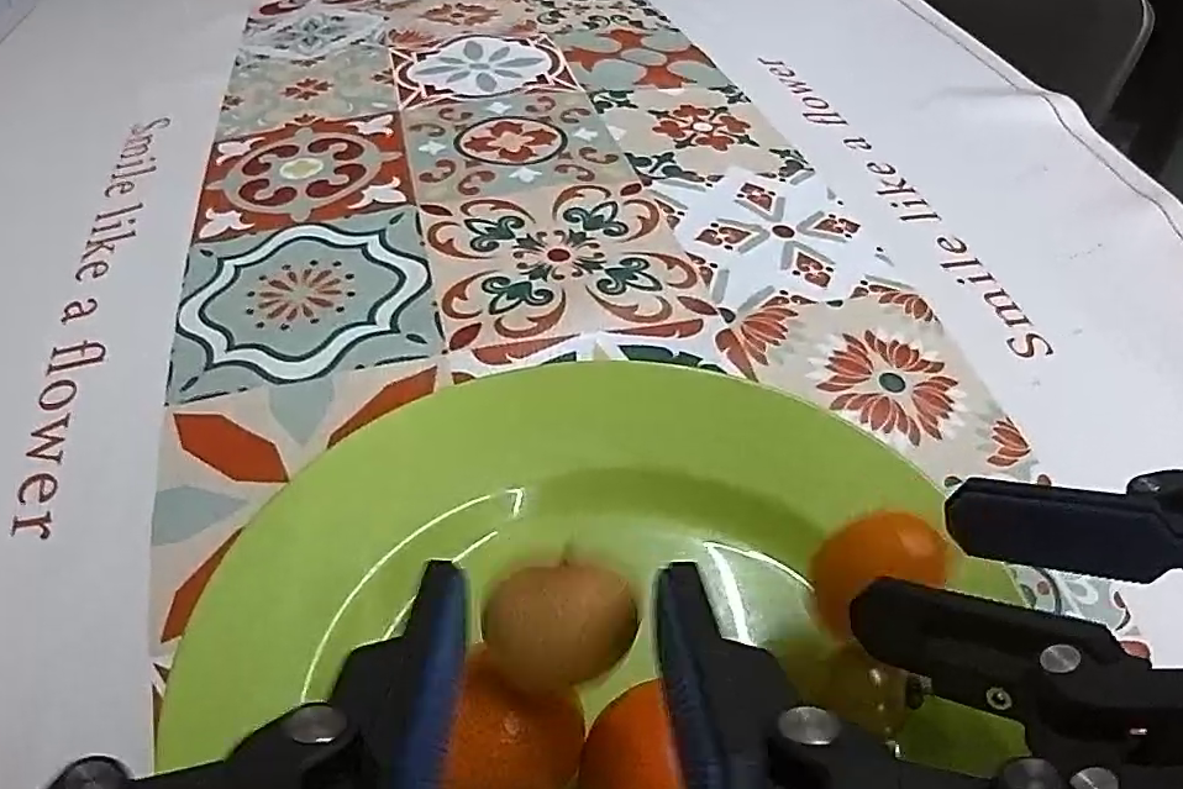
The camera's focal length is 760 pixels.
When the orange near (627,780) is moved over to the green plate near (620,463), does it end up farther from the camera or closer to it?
farther
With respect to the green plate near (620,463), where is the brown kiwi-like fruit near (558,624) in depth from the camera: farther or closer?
closer
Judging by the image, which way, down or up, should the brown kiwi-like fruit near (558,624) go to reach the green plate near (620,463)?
up
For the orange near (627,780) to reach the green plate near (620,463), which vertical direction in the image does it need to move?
up
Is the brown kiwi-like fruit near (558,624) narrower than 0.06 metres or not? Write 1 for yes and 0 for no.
1
